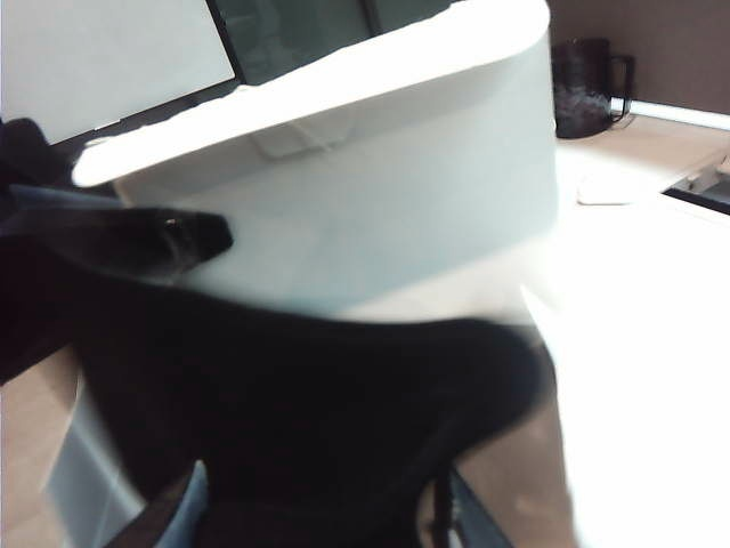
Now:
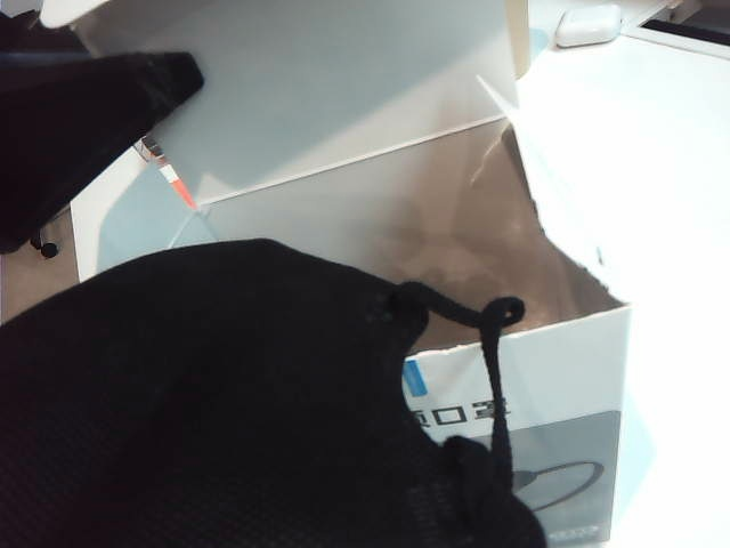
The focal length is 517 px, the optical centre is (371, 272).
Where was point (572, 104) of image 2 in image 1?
[591, 259]
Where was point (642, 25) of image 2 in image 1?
[662, 192]
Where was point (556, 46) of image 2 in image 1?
[577, 202]
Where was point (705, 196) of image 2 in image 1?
out of view
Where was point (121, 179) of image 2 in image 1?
hidden
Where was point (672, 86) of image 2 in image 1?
[692, 253]
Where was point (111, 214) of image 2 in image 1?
hidden
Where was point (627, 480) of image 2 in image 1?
out of view
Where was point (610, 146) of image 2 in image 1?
[631, 306]
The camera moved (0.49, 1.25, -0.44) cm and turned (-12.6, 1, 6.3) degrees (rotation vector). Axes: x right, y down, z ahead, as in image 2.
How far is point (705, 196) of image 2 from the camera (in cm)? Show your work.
In image 1: out of view, so can't triangulate
Depth by eye ≈ 32.3 cm
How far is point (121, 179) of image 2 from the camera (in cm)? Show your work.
In image 1: hidden, so can't triangulate
Depth by eye ≈ 66.4 cm
